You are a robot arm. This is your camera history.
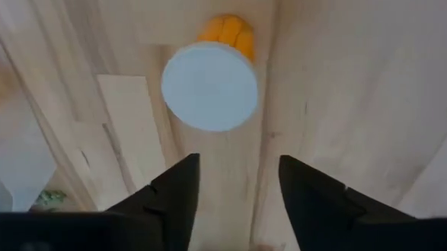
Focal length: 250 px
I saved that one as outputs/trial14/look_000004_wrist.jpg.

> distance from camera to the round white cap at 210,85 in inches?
Approximately 4.1in
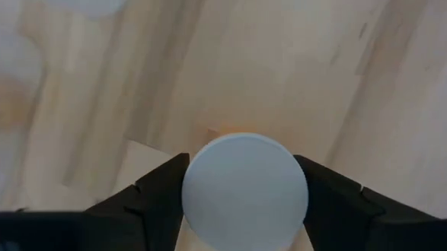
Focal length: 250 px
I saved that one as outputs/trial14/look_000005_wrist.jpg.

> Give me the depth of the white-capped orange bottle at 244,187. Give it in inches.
Approximately 3.3in
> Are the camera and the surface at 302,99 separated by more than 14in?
Nope
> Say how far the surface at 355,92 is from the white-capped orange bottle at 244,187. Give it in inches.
Approximately 4.6in
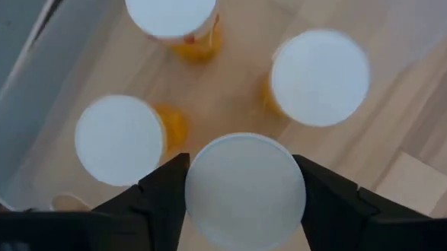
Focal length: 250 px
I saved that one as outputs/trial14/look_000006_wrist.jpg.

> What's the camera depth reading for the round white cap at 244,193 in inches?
Approximately 3.3in
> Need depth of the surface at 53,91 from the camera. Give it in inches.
Approximately 7.5in
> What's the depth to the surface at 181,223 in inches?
Approximately 3.6in
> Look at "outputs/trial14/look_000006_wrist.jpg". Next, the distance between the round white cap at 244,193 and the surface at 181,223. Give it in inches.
Approximately 1.1in
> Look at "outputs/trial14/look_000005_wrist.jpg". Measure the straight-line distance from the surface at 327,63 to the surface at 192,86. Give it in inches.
Approximately 3.5in
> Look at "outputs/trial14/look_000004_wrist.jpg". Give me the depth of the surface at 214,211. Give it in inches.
Approximately 11.2in
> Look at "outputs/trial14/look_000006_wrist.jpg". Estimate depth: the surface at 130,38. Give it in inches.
Approximately 7.4in
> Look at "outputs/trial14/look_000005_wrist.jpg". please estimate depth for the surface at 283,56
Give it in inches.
Approximately 6.2in
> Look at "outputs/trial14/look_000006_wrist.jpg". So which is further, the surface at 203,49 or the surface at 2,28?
The surface at 2,28
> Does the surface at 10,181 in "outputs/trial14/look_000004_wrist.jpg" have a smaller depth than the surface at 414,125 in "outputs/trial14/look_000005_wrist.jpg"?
Nope
